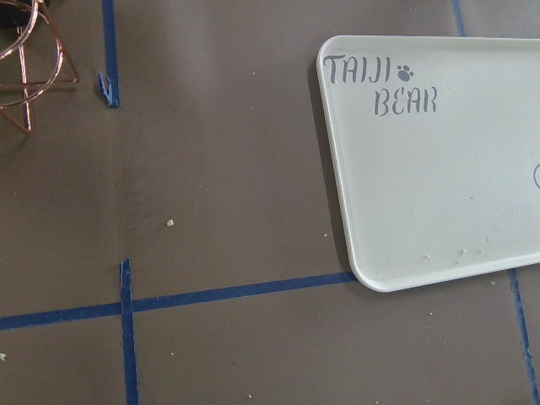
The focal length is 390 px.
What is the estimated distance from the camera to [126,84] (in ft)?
1.17

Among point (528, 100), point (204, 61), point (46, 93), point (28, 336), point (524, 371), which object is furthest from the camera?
point (528, 100)

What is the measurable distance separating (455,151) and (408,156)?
0.198ft

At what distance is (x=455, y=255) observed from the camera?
41.5 cm

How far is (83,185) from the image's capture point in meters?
0.33

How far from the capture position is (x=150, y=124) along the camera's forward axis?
35.7 cm

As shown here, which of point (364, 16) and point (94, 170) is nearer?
point (94, 170)

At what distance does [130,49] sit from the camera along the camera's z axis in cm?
36.3

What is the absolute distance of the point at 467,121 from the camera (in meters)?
0.45

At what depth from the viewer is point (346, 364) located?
368 millimetres

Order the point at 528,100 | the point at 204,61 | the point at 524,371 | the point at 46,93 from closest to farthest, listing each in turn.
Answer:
the point at 46,93 < the point at 204,61 < the point at 524,371 < the point at 528,100

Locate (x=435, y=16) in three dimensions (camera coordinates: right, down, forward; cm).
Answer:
(19.5, -22.2, 46.2)

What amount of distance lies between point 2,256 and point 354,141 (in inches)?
13.10

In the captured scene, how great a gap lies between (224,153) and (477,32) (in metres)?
0.35

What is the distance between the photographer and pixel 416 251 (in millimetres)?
404

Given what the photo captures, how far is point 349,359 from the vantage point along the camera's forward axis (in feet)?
1.21

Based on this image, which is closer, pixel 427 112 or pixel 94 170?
pixel 94 170

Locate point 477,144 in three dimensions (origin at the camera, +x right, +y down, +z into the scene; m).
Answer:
(0.235, -0.068, 0.446)

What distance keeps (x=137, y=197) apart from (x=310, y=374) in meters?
0.22

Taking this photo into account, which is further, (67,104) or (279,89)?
(279,89)

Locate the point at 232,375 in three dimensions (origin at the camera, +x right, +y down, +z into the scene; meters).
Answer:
(-0.033, 0.148, 0.340)

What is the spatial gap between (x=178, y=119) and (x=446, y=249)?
30.3 cm

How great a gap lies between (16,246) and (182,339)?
0.505 feet
